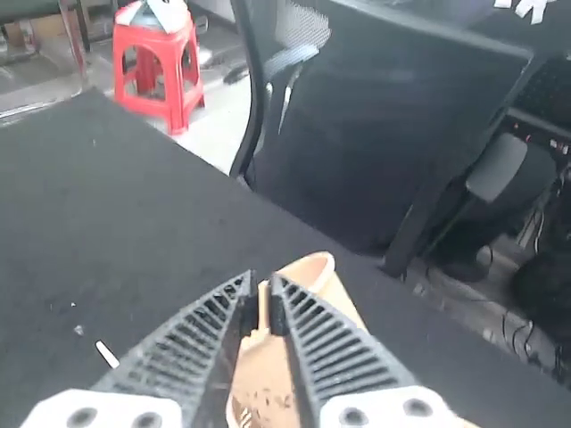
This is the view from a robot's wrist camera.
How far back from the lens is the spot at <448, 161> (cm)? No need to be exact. 60 cm
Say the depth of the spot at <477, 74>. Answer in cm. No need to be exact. 51 cm
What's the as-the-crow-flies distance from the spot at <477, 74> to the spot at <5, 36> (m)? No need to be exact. 2.04 m
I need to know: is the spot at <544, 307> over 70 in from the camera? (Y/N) N
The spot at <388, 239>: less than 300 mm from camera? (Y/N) N
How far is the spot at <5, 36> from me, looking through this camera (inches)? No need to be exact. 69 in
